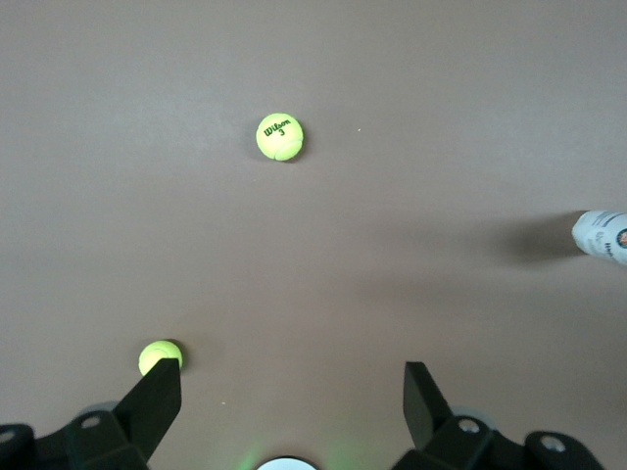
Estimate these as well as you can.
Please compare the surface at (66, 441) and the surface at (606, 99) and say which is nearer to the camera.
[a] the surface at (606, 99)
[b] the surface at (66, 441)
[b]
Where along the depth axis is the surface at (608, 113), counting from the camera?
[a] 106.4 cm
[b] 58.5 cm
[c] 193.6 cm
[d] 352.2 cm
[b]
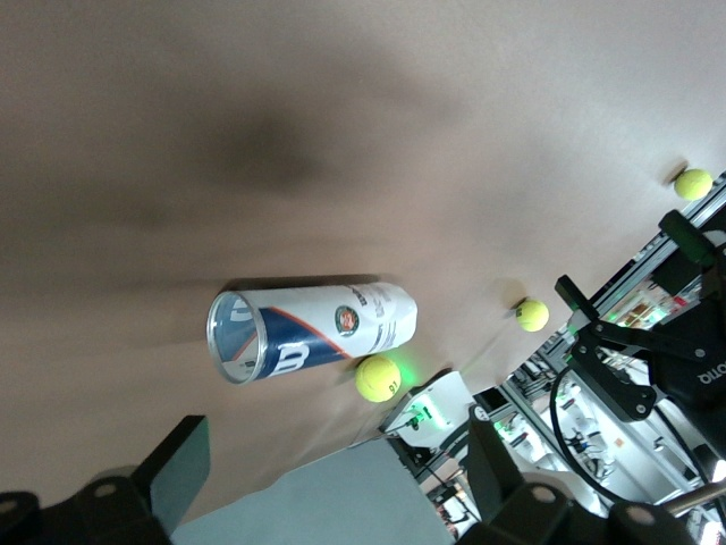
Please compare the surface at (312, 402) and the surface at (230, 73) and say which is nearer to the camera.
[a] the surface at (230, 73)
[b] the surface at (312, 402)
[a]
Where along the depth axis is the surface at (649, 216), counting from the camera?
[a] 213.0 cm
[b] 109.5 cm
[b]
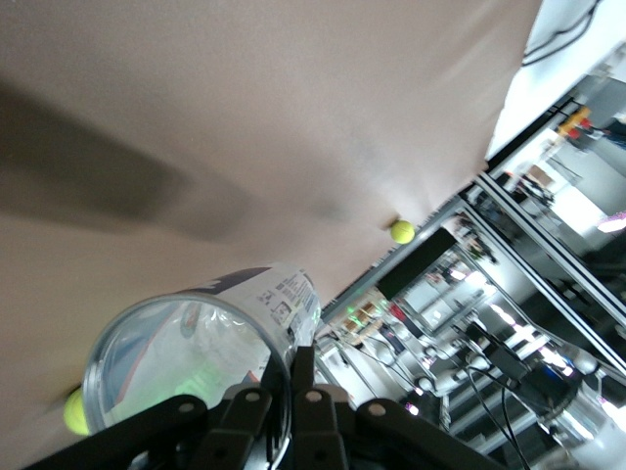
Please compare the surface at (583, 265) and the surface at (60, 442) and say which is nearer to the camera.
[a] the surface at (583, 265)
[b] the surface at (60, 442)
[b]
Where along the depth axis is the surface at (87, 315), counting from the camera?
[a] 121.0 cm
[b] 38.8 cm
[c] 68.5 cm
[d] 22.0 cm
[b]
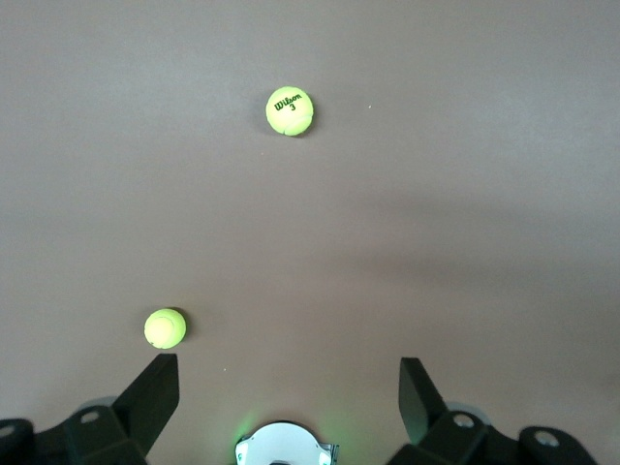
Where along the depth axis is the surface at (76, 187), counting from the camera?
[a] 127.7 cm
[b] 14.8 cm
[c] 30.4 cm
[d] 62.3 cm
[d]
